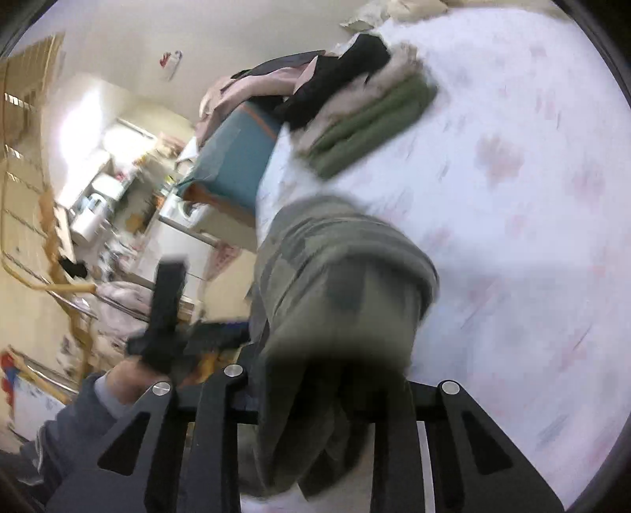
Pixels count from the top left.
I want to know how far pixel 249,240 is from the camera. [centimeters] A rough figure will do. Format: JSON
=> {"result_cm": 102}
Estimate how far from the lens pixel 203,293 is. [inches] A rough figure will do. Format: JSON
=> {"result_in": 97}
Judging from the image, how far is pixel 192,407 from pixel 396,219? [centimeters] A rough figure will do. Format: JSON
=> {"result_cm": 29}
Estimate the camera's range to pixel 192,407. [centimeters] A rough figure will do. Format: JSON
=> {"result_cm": 6}
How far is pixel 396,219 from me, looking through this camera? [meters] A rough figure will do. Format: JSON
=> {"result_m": 0.29}
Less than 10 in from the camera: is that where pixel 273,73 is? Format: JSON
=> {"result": false}
